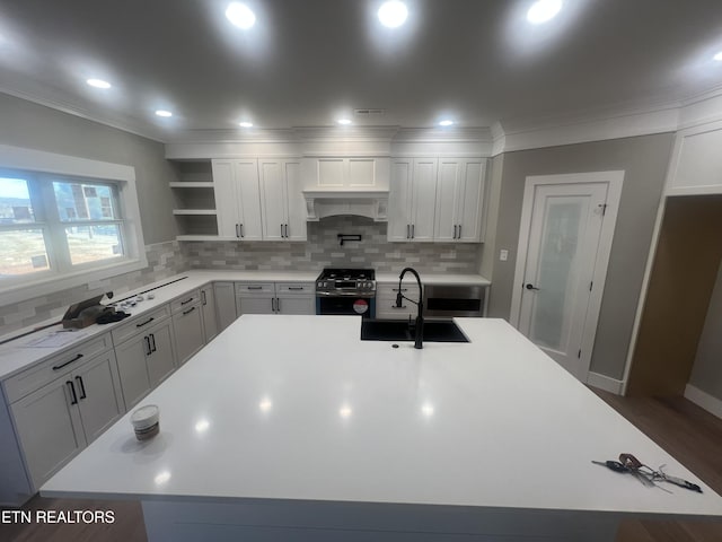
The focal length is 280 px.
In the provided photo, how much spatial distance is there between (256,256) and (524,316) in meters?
3.51

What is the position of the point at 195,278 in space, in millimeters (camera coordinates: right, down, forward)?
(-2098, 93, 3510)

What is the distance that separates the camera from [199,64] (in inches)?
68.4

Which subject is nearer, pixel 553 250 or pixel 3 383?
pixel 3 383

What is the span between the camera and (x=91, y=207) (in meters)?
2.61

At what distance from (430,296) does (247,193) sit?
265 cm

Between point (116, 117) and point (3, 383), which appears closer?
point (3, 383)

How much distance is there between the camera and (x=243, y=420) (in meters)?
1.08

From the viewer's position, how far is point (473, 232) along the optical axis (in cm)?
351

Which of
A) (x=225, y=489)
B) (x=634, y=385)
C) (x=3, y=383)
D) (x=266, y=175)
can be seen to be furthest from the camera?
(x=266, y=175)

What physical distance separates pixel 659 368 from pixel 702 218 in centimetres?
136

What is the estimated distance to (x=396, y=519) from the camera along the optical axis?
1.00 metres

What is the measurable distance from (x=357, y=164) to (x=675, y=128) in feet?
9.02

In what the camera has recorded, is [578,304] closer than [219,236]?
Yes

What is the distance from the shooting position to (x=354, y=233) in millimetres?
3838

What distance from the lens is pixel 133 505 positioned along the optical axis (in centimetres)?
165

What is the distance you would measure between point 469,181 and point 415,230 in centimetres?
87

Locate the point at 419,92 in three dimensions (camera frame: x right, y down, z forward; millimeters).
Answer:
(454, -1396, 2158)

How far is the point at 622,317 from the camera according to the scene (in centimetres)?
253

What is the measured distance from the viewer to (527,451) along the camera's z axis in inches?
37.6

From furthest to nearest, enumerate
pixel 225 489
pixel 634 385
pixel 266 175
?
1. pixel 266 175
2. pixel 634 385
3. pixel 225 489

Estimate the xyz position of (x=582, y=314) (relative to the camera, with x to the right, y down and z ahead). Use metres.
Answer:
(2.18, 0.43, 2.72)

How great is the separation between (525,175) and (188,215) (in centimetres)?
418
